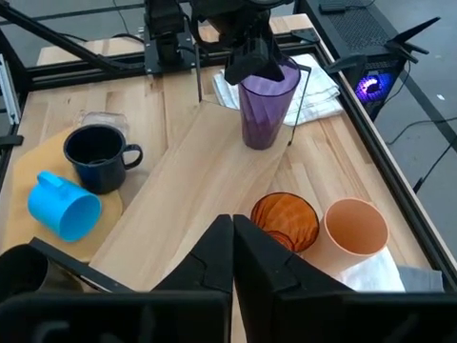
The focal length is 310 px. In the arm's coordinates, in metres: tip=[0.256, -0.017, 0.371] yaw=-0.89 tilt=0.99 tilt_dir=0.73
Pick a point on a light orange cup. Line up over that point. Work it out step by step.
Light orange cup: pixel (353, 229)
Where the gripper would land: below the image
Offset right in the image: about 0.171 m
Offset up in the image: about 0.136 m
Image right, in the arm's axes = (cos(yaw), sin(yaw)) = (cos(-0.89), sin(-0.89)) = (0.629, -0.777)
Image up, in the arm's axes = (-sin(yaw), cos(yaw)) = (0.777, 0.629)
Move = offset right * image right + offset up * image up = 0.171 * (0.629, -0.777) + 0.136 * (0.777, 0.629) = (0.213, -0.047) m
Goal = tip + move = (0.256, -0.017) + (0.213, -0.047) = (0.469, -0.064) m
Distance to move = sqrt(0.213^2 + (-0.047)^2) = 0.218 m
Lined up to begin with (within 0.02 m)? 0.218 >= 0.02, so no
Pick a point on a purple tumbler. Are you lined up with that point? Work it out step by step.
Purple tumbler: pixel (256, 105)
Where the gripper would land: below the image
Offset right in the image: about 0.050 m
Offset up in the image: about 0.300 m
Image right, in the arm's axes = (cos(yaw), sin(yaw)) = (cos(-0.89), sin(-0.89)) = (0.629, -0.777)
Image up, in the arm's axes = (-sin(yaw), cos(yaw)) = (0.777, 0.629)
Move = offset right * image right + offset up * image up = 0.050 * (0.629, -0.777) + 0.300 * (0.777, 0.629) = (0.265, 0.150) m
Goal = tip + move = (0.256, -0.017) + (0.265, 0.150) = (0.521, 0.133) m
Distance to move = sqrt(0.265^2 + 0.150^2) = 0.305 m
Lined up (within 0.02 m)? 0.305 >= 0.02, so no
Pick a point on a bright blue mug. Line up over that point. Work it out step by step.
Bright blue mug: pixel (63, 205)
Where the gripper would land: below the image
Offset right in the image: about -0.247 m
Offset up in the image: about 0.186 m
Image right, in the arm's axes = (cos(yaw), sin(yaw)) = (cos(-0.89), sin(-0.89)) = (0.629, -0.777)
Image up, in the arm's axes = (-sin(yaw), cos(yaw)) = (0.777, 0.629)
Move = offset right * image right + offset up * image up = -0.247 * (0.629, -0.777) + 0.186 * (0.777, 0.629) = (-0.011, 0.309) m
Goal = tip + move = (0.256, -0.017) + (-0.011, 0.309) = (0.245, 0.292) m
Distance to move = sqrt((-0.011)^2 + 0.309^2) = 0.309 m
Lined up to begin with (within 0.02 m)? 0.309 >= 0.02, so no
